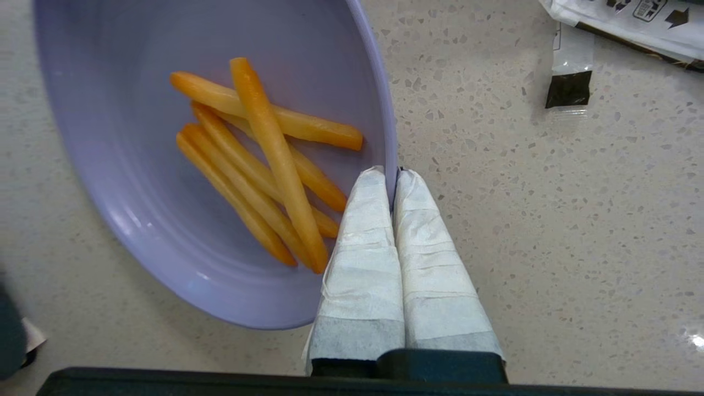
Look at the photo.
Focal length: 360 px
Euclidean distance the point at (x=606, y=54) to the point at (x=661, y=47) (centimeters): 2.1
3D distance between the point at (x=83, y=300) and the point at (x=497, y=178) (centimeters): 30.9
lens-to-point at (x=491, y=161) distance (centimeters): 19.0
